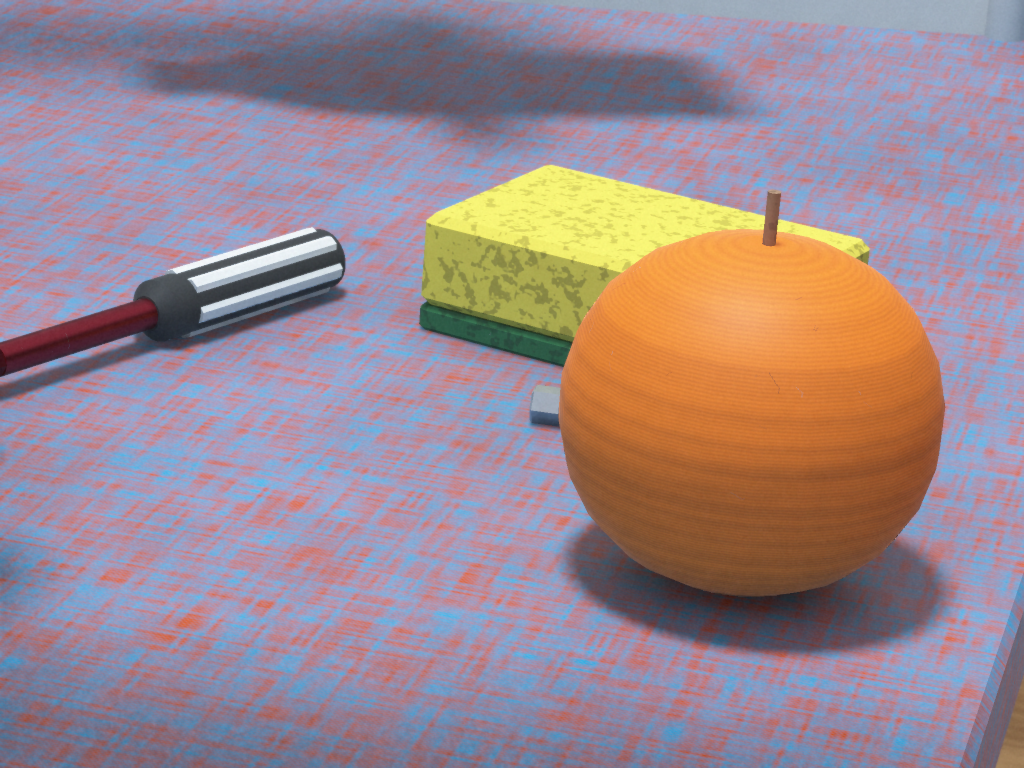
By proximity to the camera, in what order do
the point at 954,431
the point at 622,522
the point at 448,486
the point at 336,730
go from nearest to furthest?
the point at 336,730 < the point at 622,522 < the point at 448,486 < the point at 954,431

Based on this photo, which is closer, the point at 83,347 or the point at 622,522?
the point at 622,522

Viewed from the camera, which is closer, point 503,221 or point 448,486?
point 448,486

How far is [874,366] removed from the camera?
59.5 cm

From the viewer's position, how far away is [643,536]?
605mm

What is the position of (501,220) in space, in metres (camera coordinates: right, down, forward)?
(-0.002, -0.037, 0.743)

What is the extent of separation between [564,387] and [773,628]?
0.059 meters

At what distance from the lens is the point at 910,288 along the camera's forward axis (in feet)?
2.650

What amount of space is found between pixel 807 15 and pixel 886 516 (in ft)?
1.546

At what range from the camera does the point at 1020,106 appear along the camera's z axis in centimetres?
97.6

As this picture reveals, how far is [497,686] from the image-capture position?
0.581 metres

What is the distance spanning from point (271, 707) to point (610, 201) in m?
0.228

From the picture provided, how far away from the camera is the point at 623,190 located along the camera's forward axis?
77.2 cm

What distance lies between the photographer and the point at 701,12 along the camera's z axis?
1.051 meters

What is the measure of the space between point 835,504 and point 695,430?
2.9 cm

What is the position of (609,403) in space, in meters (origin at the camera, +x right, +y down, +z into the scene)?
(0.018, 0.004, 0.600)

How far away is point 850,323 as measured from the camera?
596 millimetres
